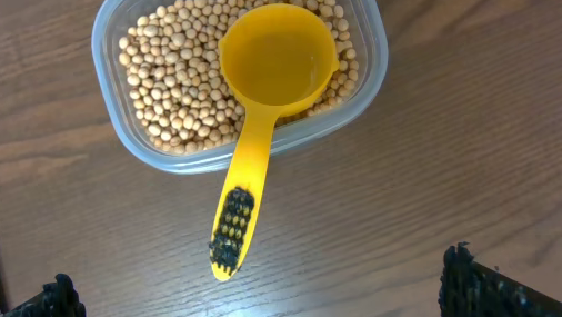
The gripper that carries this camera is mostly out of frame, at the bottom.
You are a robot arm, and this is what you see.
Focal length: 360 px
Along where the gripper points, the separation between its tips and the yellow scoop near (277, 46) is 16 centimeters.
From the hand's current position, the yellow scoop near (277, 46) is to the right.
